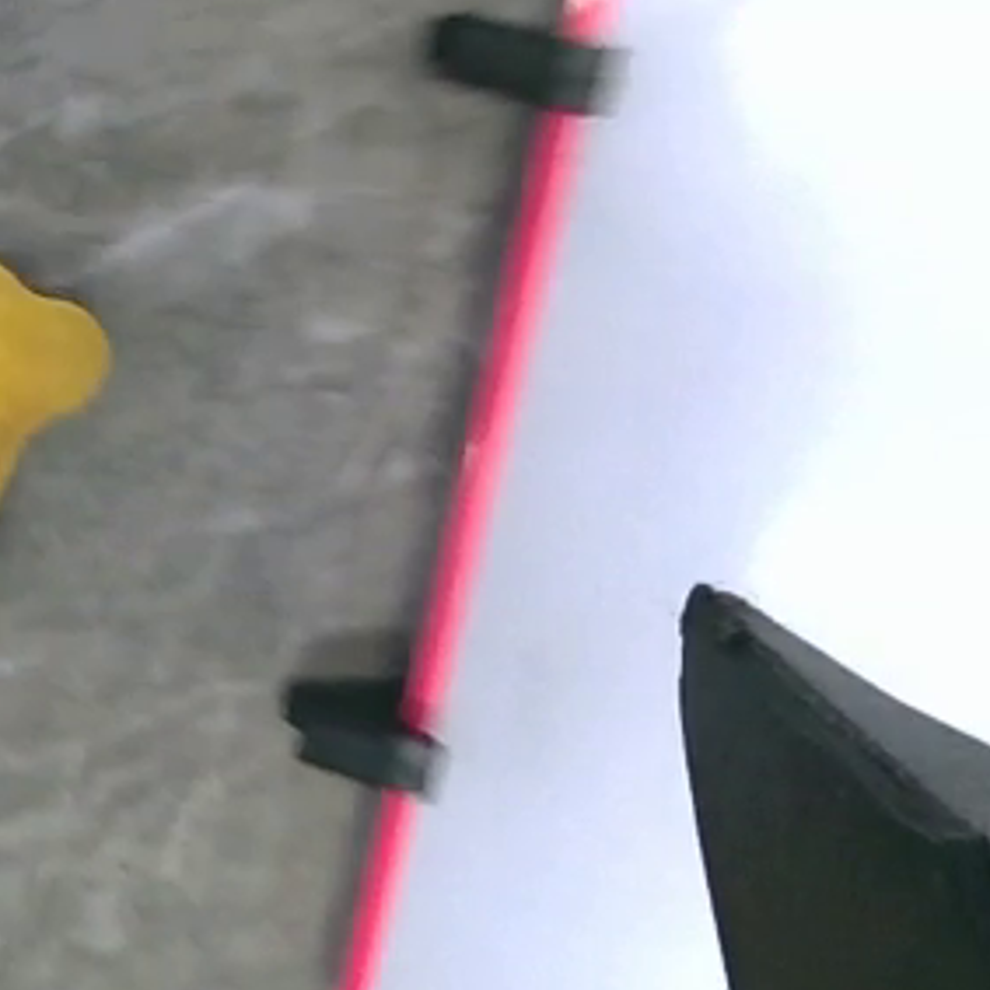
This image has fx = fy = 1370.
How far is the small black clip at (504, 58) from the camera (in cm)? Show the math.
Actual span ~ 3.7 cm
Opposite edges: (427, 36), (608, 89)
Span in the image = sqrt((608 - 427)**2 + (89 - 36)**2) = 189 px
Distance = focal length * actual span / span in the image = 1370 * 3.7 / 189 = 26.8 cm
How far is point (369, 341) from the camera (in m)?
0.294
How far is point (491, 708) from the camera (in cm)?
29.3
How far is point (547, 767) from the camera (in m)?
0.292
